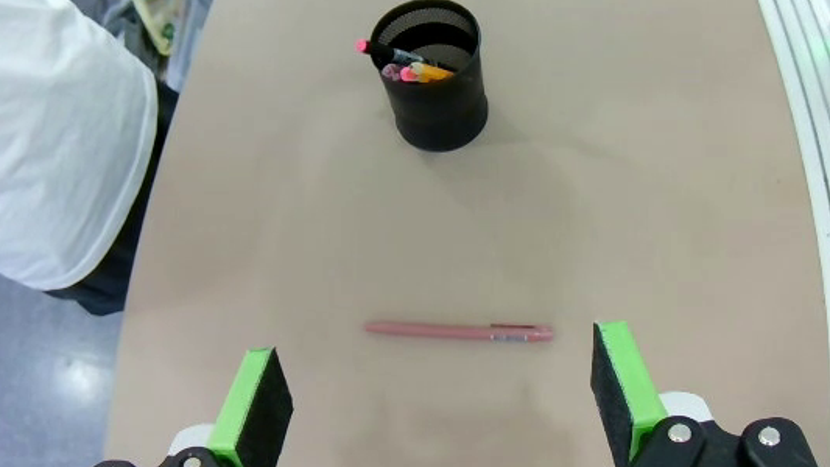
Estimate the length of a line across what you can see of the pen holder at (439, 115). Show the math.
True size ~ 12.5 cm
Edge pixels: (416, 0), (453, 147)
Apparent size = sqrt((453 - 416)**2 + (147 - 0)**2) = 152 px
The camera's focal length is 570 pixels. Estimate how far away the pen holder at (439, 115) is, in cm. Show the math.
Distance from the camera = focal length * true size / apparent size = 570 * 12.5 / 152 = 46.9 cm
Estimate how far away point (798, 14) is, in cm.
63.6
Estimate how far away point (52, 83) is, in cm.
50.0
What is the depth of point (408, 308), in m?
0.428
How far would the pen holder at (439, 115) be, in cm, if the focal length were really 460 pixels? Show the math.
Distance from the camera = focal length * true size / apparent size = 460 * 12.5 / 152 = 37.8 cm
